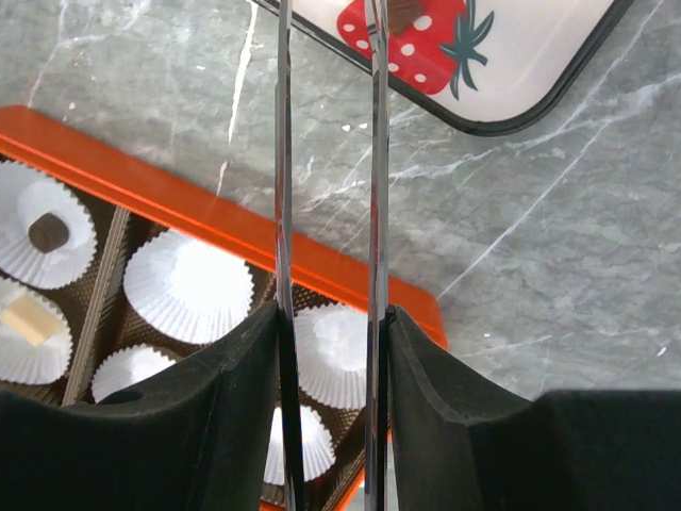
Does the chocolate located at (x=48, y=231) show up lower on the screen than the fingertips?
Nope.
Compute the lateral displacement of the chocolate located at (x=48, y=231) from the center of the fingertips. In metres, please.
For the chocolate located at (x=48, y=231): 0.20 metres left.
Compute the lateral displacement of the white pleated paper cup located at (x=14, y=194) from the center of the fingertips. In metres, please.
For the white pleated paper cup located at (x=14, y=194): 0.22 metres left.
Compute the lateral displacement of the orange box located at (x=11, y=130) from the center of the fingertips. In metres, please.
For the orange box located at (x=11, y=130): 0.19 metres left.
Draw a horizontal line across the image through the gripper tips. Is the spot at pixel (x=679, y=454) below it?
Yep.
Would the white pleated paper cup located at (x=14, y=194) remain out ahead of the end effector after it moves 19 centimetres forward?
Nope
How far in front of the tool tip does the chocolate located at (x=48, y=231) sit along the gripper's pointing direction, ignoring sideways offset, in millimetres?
I'd say 131 millimetres.
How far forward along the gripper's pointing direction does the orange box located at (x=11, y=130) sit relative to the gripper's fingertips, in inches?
That'd be 5 inches.
